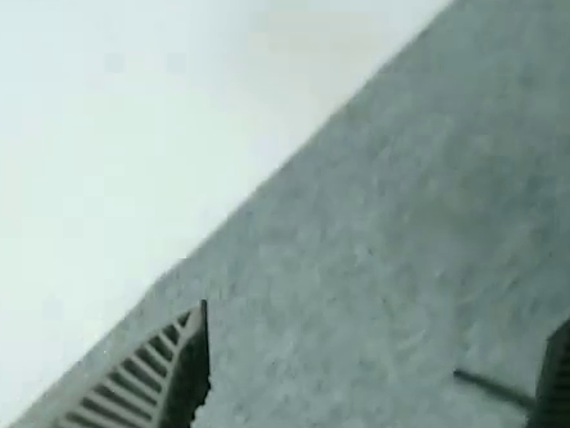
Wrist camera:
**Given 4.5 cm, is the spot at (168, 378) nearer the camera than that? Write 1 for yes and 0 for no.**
0

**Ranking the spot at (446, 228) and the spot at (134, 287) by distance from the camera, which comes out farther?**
The spot at (134, 287) is more distant.

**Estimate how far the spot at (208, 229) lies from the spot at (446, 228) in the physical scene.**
Somewhere around 18.0 cm.

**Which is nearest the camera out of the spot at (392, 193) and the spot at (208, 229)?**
The spot at (392, 193), it seems.

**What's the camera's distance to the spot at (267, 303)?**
About 39.4 cm.

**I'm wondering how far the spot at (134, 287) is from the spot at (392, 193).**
Best guess: 20.9 cm.

